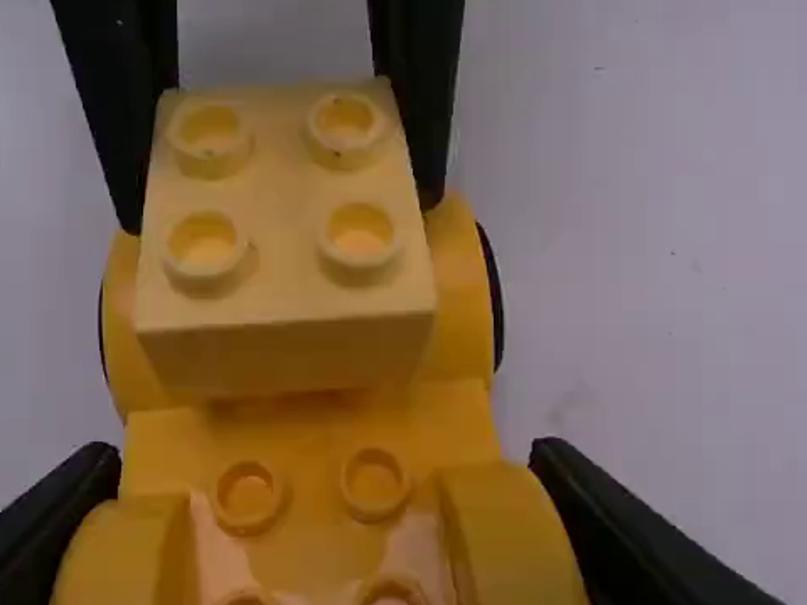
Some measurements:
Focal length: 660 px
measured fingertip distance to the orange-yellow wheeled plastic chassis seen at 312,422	0.011 m
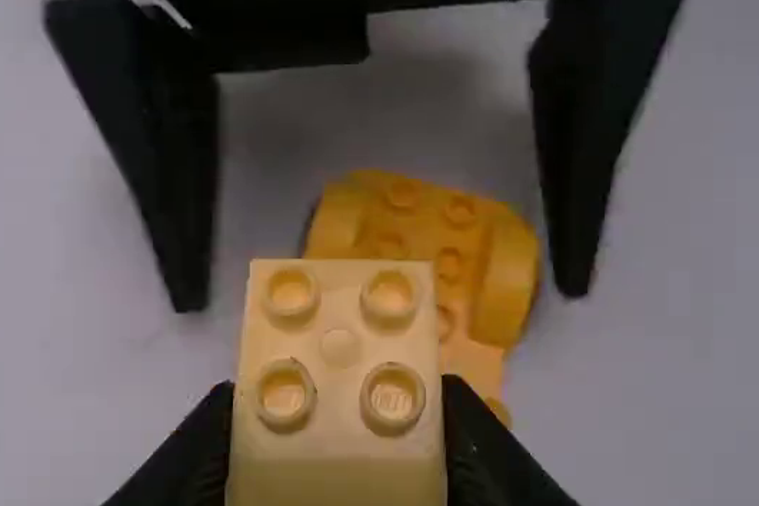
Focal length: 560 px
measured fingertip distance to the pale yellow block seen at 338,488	0.017 m
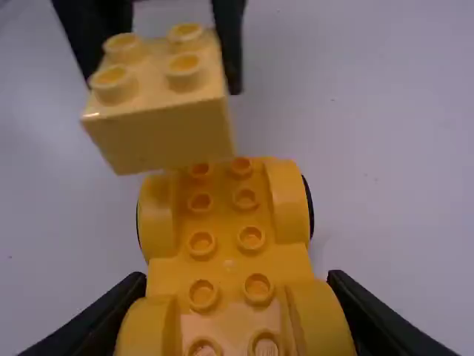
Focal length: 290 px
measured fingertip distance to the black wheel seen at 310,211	0.035 m
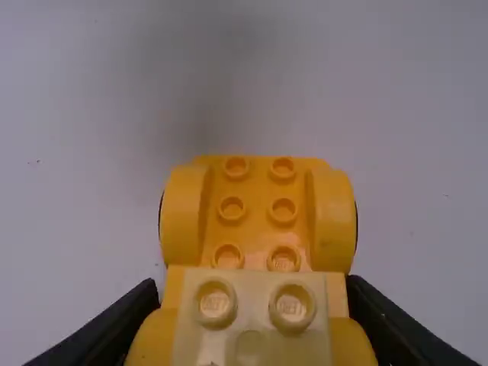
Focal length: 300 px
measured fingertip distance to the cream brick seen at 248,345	0.030 m
